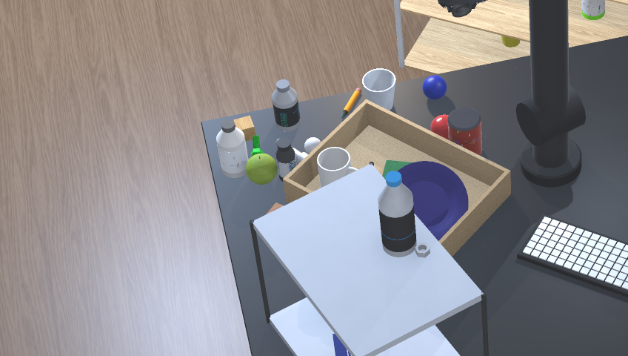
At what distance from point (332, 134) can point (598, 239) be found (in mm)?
643

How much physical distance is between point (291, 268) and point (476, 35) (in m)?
2.092

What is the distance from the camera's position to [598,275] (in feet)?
13.438

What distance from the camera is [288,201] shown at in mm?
4335

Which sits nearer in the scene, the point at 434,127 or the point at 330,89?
the point at 434,127

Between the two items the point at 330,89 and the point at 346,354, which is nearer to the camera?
the point at 346,354

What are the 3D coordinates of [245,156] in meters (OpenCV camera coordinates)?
(-0.154, -0.048, 4.385)

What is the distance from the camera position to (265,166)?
4.342 meters

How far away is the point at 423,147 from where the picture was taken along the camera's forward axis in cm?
439.0

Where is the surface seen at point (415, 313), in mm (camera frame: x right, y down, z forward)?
(193, 256, 3685)

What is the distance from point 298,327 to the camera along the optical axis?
160.44 inches

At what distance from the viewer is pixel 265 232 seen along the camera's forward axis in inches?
151.98

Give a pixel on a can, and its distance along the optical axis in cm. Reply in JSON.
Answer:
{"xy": [466, 129], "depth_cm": 429.6}

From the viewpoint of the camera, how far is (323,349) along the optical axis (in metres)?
4.029

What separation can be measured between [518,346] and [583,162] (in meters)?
0.537

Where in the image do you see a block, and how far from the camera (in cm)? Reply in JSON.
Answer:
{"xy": [246, 127], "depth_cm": 446.0}

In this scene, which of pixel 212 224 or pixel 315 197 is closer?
pixel 315 197

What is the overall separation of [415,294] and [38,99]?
2287 mm

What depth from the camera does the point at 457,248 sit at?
4193 millimetres
